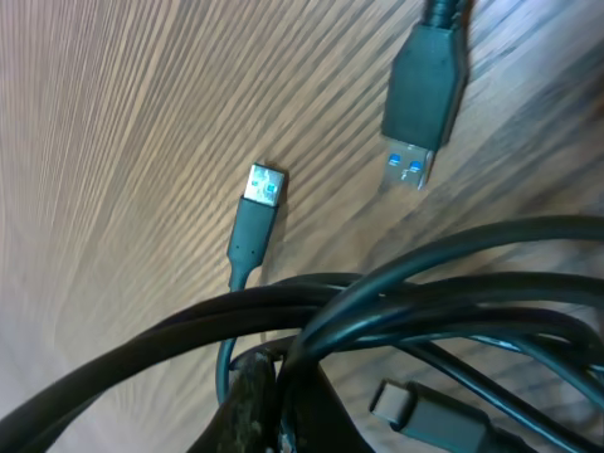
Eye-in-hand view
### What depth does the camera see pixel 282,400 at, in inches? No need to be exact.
3 in

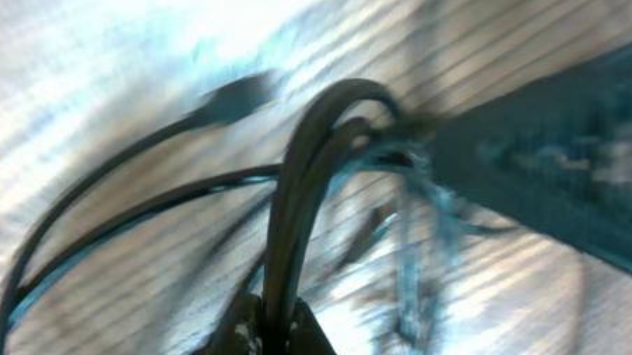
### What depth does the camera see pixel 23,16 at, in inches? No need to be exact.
7 in

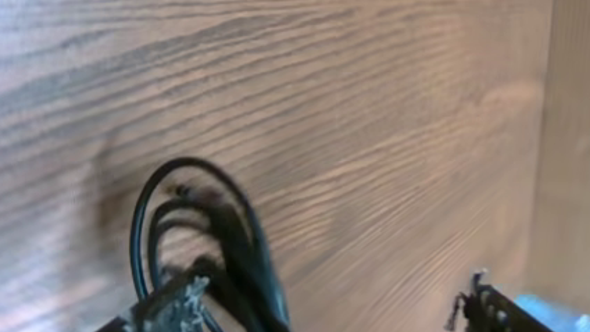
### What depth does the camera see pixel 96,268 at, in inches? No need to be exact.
10 in

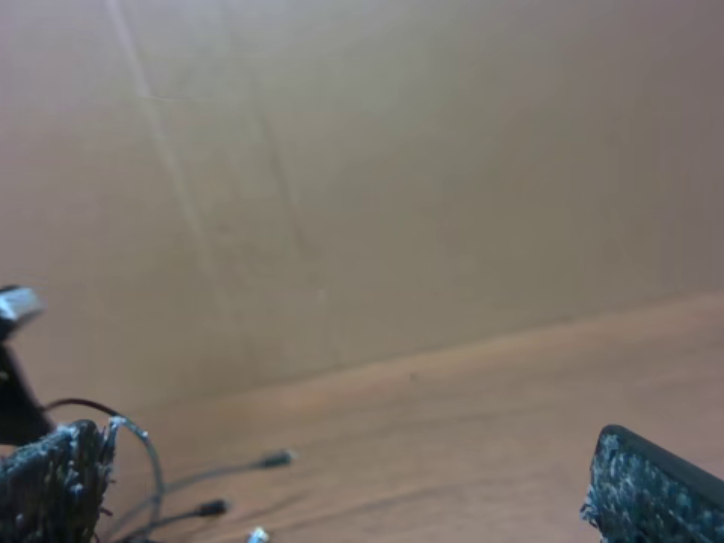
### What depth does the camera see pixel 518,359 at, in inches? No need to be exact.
22 in

